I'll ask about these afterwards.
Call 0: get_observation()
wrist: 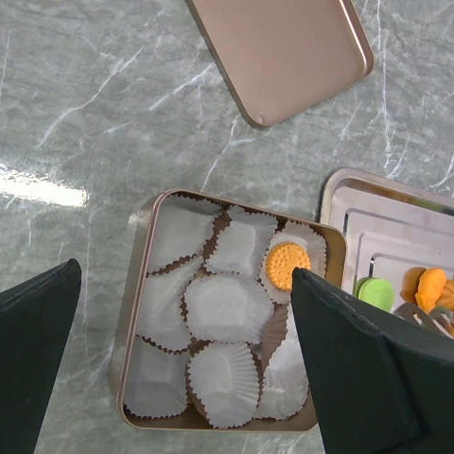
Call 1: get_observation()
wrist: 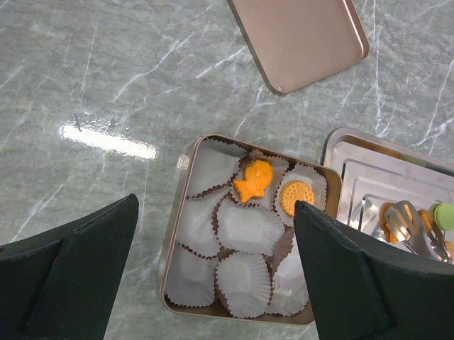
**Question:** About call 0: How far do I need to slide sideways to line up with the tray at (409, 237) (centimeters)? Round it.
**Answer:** right by 26

